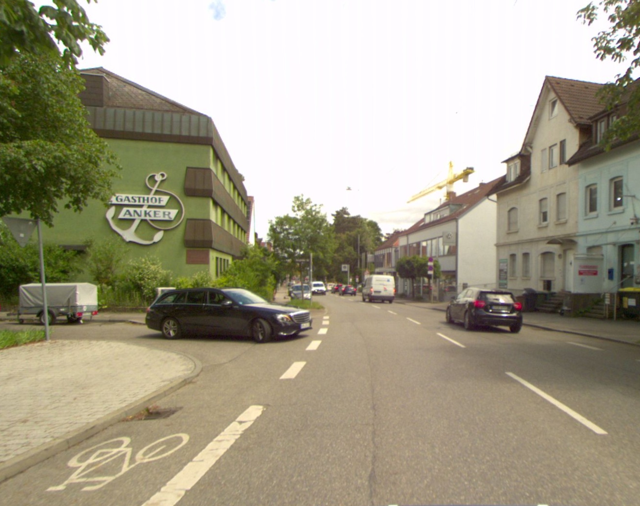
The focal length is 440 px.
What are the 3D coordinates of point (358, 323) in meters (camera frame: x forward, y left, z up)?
(17.14, -1.61, -2.78)

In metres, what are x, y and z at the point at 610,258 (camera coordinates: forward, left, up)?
(18.40, -13.35, -0.21)

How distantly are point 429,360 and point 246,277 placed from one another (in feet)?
61.8

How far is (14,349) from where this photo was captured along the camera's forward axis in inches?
473

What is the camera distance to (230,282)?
80.1 ft

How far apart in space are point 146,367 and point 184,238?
17005 mm

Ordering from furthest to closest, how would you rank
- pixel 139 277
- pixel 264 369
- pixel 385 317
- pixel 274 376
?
pixel 139 277 > pixel 385 317 > pixel 264 369 > pixel 274 376

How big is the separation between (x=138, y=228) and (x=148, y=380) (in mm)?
18960

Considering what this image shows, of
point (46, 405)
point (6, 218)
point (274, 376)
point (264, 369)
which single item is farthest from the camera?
point (6, 218)

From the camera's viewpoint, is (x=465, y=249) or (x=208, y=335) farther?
(x=465, y=249)

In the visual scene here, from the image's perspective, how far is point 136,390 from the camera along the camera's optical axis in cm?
785

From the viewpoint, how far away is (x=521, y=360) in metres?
8.72

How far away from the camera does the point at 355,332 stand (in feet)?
47.0

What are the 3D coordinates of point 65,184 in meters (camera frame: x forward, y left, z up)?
(13.31, 6.57, 1.76)

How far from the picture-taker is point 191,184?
26307 mm

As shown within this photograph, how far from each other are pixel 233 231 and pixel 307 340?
24579mm

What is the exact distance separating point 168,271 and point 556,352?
70.4 ft

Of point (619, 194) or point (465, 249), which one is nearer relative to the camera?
point (619, 194)

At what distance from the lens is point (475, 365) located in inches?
319

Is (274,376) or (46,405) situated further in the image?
(274,376)

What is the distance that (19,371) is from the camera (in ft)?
32.1

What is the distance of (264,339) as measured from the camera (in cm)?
1181

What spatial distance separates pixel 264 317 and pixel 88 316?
9.96 meters
